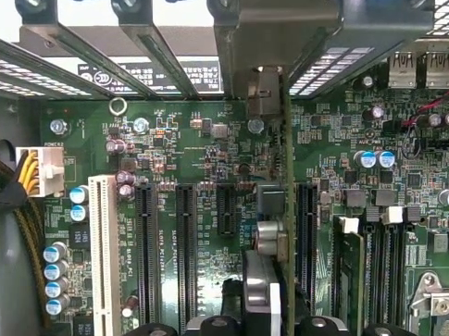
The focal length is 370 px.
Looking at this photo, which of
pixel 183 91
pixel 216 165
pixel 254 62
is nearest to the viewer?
pixel 254 62

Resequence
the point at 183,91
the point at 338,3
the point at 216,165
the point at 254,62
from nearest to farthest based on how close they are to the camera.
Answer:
1. the point at 338,3
2. the point at 254,62
3. the point at 183,91
4. the point at 216,165

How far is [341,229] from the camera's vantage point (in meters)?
0.178

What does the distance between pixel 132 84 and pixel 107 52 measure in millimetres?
51

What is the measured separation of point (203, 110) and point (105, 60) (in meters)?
0.078

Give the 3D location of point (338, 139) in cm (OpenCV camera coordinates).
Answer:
(5.8, -1.5, 18.5)

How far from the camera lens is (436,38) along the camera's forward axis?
0.486 feet

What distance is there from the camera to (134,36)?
0.089 meters

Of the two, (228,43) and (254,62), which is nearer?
(228,43)

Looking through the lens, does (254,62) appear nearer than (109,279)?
Yes

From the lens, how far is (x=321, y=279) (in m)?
0.188

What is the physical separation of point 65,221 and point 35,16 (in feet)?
0.430

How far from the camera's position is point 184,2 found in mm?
78

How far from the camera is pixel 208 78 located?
140mm

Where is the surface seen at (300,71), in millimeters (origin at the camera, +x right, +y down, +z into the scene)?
(25, -32, 121)

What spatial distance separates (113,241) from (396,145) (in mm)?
153

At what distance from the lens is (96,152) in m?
0.188

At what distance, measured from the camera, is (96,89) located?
0.162 metres

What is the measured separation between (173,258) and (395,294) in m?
0.118

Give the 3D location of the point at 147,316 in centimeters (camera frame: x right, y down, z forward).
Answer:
(-4.0, 7.7, 18.9)

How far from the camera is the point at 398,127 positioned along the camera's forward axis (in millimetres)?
171

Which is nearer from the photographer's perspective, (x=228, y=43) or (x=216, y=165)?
(x=228, y=43)

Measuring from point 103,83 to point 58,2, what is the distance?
0.075 metres
